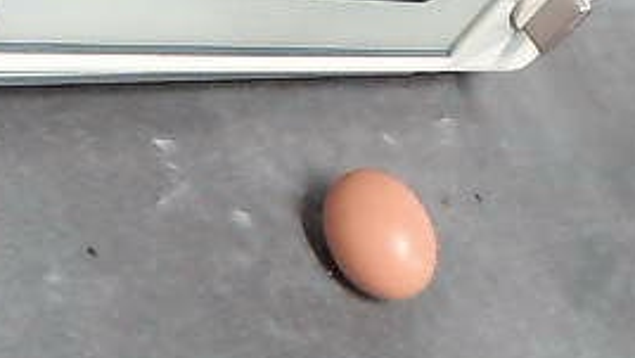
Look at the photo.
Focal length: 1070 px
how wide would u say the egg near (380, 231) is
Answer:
approximately 46 mm
